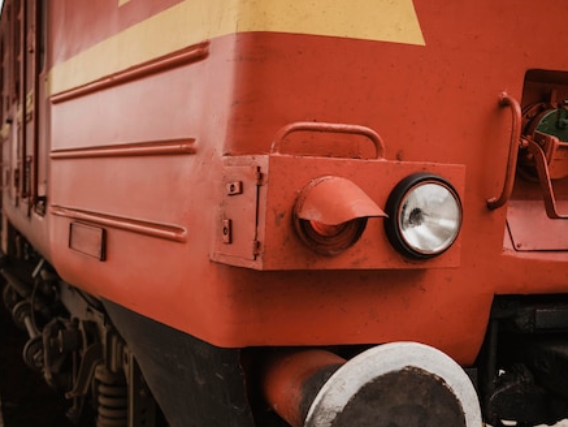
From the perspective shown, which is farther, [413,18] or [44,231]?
[44,231]

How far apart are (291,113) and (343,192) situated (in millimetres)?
287

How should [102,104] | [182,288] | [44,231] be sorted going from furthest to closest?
1. [44,231]
2. [102,104]
3. [182,288]

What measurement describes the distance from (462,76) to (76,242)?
146 cm

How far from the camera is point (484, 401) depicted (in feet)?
6.73

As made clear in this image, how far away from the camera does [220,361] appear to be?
1703 mm

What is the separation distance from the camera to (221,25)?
164cm

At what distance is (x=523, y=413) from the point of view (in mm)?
2037

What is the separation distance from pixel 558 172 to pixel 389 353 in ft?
3.05

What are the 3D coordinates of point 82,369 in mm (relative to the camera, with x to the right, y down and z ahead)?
(-904, 697, 2930)

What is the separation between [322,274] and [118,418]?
1.51 meters

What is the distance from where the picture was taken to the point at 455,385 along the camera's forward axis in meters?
1.45

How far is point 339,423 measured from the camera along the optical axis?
1.36m

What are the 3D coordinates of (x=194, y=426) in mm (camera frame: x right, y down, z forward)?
(-263, 624, 1930)

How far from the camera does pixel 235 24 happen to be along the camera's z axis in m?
1.60

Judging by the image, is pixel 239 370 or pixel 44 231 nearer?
pixel 239 370

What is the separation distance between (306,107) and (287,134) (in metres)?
0.10

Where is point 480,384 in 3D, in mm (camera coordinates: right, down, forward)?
(613, 535, 2099)

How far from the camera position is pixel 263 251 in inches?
57.7

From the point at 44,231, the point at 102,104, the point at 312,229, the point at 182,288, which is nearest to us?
the point at 312,229

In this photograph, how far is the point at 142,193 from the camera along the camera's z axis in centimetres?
197

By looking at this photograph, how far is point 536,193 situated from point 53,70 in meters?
1.88
